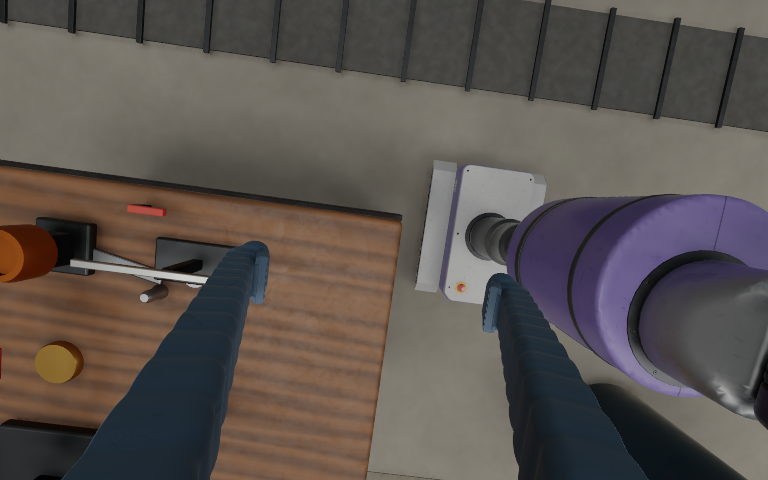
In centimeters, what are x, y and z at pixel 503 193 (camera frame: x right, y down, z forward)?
(48.2, -18.8, 134.2)

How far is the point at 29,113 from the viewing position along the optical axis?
4.972 feet

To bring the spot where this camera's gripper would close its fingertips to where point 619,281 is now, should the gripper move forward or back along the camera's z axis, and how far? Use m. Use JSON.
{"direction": "forward", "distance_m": 0.155}

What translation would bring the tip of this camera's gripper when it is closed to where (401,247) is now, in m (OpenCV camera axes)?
(0.090, -0.002, 1.300)

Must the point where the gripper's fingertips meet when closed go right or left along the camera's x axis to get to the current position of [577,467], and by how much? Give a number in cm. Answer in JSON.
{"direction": "right", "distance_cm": 5.1}

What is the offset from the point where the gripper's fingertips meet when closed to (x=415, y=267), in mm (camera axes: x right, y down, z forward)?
(159, 95, 1312)

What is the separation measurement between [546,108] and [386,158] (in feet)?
2.544

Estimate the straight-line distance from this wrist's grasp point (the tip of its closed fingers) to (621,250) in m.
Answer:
0.363

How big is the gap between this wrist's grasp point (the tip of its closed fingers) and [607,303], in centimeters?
35.6

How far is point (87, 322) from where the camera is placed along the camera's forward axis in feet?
2.572

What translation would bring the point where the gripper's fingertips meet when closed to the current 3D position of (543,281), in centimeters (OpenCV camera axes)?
(30.0, 3.8, 31.2)

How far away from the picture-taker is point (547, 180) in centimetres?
157.5

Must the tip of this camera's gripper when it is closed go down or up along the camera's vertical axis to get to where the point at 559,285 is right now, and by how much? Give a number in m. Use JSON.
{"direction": "down", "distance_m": 0.038}

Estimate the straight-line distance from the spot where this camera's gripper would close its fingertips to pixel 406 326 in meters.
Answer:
1.403

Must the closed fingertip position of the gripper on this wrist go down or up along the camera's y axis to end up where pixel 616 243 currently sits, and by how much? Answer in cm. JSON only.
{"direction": "up", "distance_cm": 3.4}

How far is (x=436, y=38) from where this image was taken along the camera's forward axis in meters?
1.491

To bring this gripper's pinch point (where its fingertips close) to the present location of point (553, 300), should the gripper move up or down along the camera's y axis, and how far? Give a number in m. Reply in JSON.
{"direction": "down", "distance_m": 0.068}

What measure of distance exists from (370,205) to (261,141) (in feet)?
1.915

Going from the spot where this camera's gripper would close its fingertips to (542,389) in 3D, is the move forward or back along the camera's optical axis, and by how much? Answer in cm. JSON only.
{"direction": "back", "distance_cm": 18.8}

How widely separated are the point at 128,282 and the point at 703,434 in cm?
260.7
